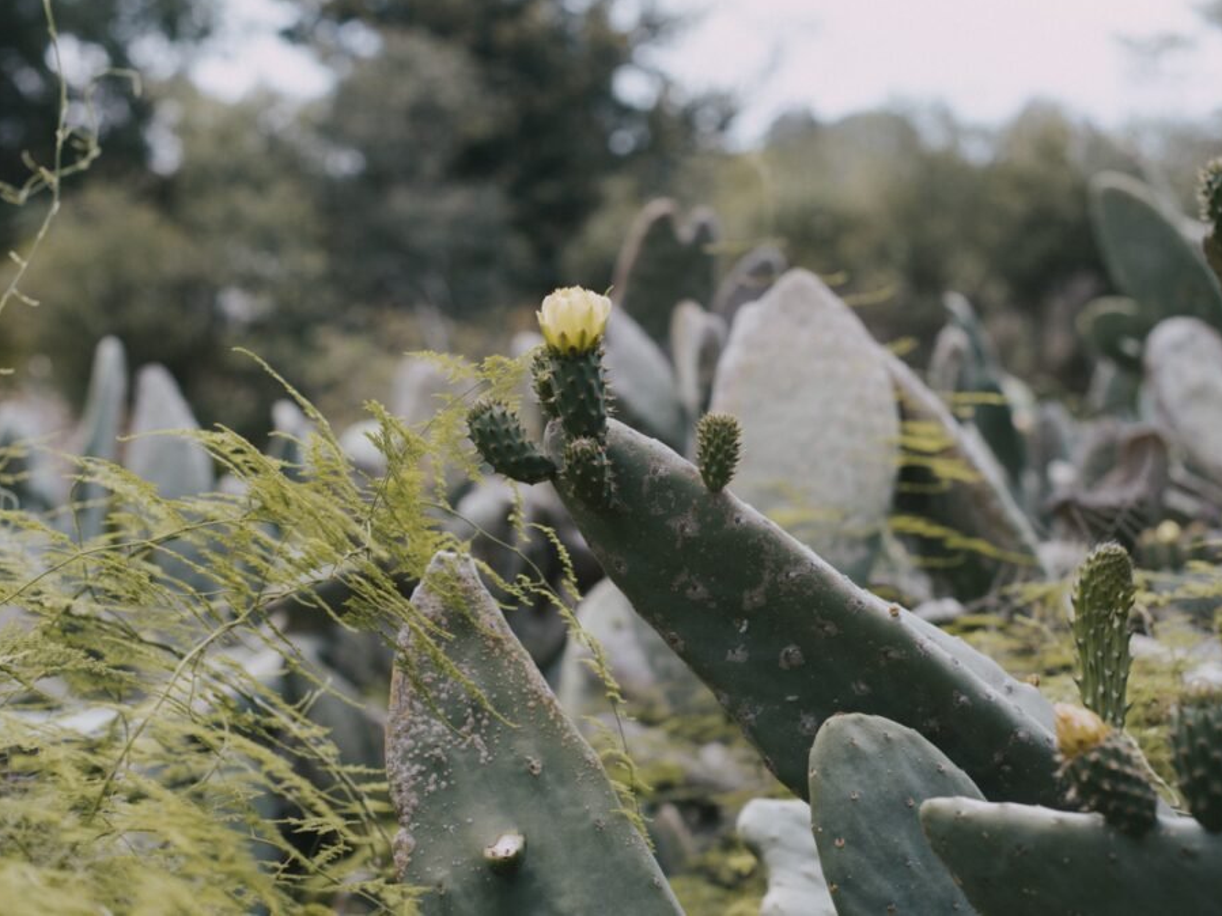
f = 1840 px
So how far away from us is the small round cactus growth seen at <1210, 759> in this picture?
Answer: 0.871 meters
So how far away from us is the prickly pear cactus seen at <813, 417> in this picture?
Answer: 1.718 meters
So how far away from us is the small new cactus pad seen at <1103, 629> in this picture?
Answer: 1.025 meters
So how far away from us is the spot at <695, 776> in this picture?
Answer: 1.706 meters
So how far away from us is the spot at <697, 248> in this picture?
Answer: 2.531 meters
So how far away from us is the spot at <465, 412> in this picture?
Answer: 1.062 meters
